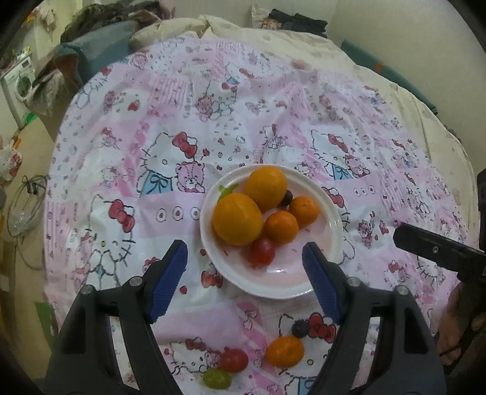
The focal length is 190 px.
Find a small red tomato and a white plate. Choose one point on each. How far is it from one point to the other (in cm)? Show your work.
Small red tomato: at (262, 250), depth ~ 21.5 cm
White plate: at (282, 280), depth ~ 21.2 cm
Gap in the image plane ~ 4.8 cm
Depth gap = 21.5 - 21.2 = 0.3 cm
Total distance = sqrt(gap in the image plane**2 + depth gap**2) = sqrt(4.8**2 + 0.3**2) = 4.8 cm
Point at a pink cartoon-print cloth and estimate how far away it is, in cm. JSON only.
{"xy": [166, 119], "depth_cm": 32.8}
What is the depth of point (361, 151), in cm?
36.1
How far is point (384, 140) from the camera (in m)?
0.436
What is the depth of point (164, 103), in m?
0.337
